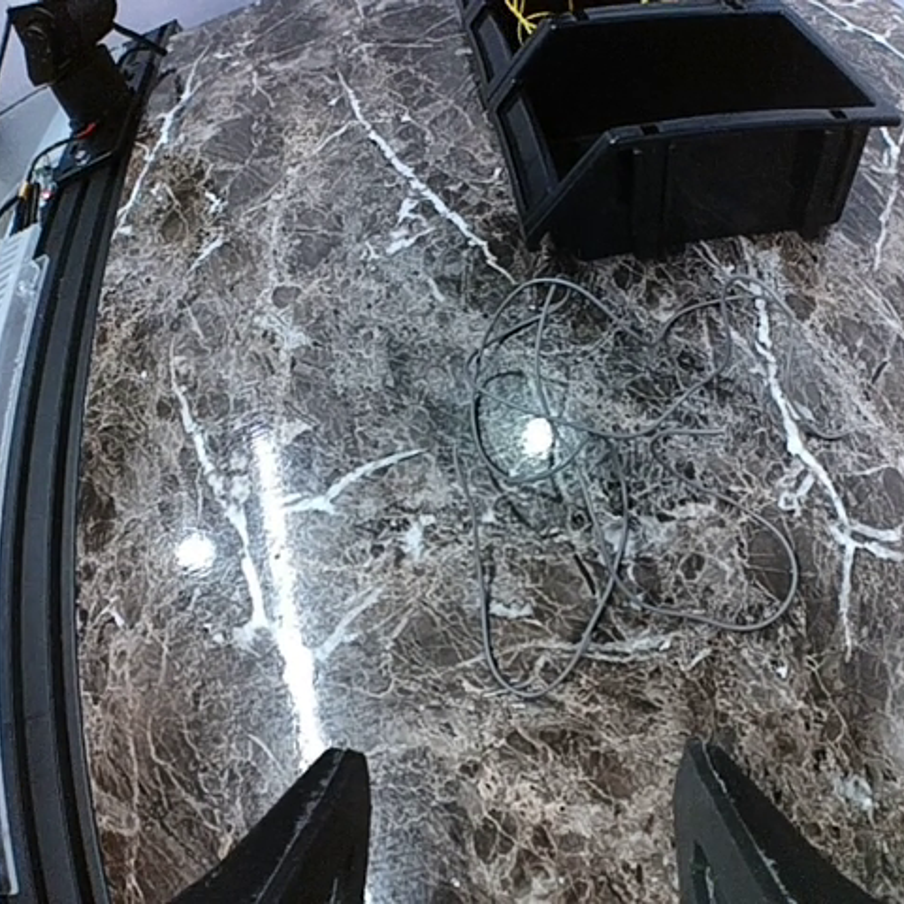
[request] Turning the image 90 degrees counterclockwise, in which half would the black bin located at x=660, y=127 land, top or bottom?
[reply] top
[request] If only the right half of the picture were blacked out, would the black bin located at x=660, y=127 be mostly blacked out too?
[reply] yes
